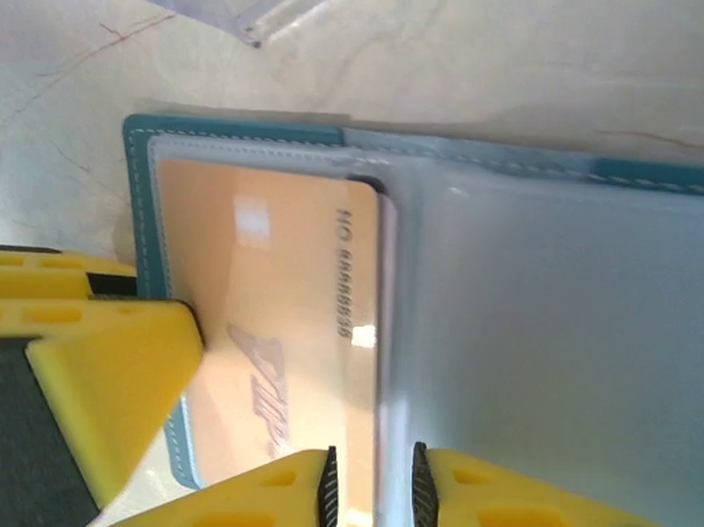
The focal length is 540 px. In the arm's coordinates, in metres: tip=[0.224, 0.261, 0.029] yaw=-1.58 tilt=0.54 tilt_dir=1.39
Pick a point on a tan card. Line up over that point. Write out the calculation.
Tan card: pixel (276, 325)
Going straight down, the gripper lands at: (424, 415)
Offset right in the image ≈ -0.032 m
Offset up in the image ≈ 0.015 m
Image right, in the arm's axes = (cos(yaw), sin(yaw)) = (cos(-1.58), sin(-1.58)) = (-0.009, -1.000)
Image up, in the arm's axes = (-sin(yaw), cos(yaw)) = (1.000, -0.009)
Move = offset right × image right + offset up × image up = -0.032 × (-0.009, -1.000) + 0.015 × (1.000, -0.009) = (0.015, 0.032) m
Goal = tip + move = (0.224, 0.261) + (0.015, 0.032) = (0.239, 0.293) m
Distance to move = √(0.015² + 0.032²) = 0.035 m
Lined up to begin with (within 0.02 m)? 0.035 ≥ 0.02, so no
